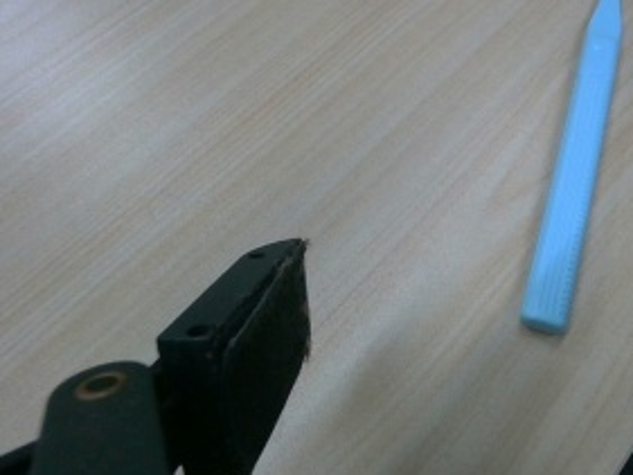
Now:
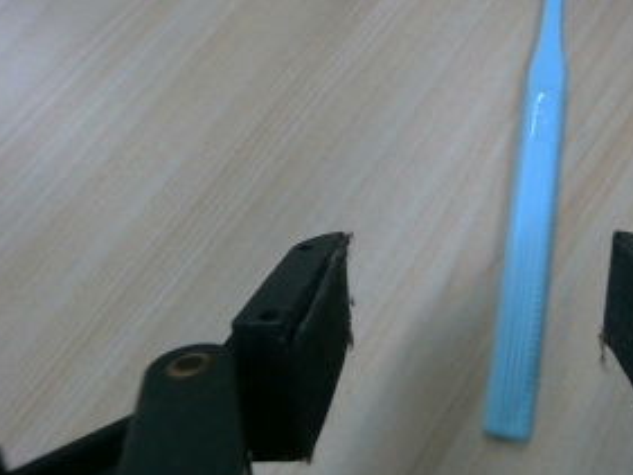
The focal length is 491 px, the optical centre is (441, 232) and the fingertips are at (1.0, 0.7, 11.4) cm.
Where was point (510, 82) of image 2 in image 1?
[570, 34]
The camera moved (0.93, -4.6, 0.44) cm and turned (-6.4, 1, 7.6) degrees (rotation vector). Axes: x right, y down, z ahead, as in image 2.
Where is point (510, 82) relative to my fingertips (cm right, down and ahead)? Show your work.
Match in image 1: (570, 34)
Lens distortion: small
Corrected for the turn = (570, 34) rotated by (6.4, -1, -7.6) degrees = (535, -48)
Shift in y = -48 − 82 = -130 px
Pixels from centre = -48 − 232 = -280 px
Depth = (focal length × move down − pixels from centre × move ahead) / shift = (491 × (-4.6) − (-280) × 0.44) / (-130) = (-2258.6 − (-123.2)) / (-130) = -2135.4 / (-130) = 16.4 cm
Right of the camera = (x − centre x) × depth / focal length = (510 − 441) × 16.4 / 491 = 2.3 cm
Down from the camera = (y − centre y) × depth / focal length = (82 − 232) × 16.4 / 491 = -5.0 cm
From the fingertips = (right, down, depth) − fingertips = (2.3, -5.0, 16.4) − (1.0, 0.7, 11.4) = (1.3, -5.7, 5.0) cm
Between the fingers? no
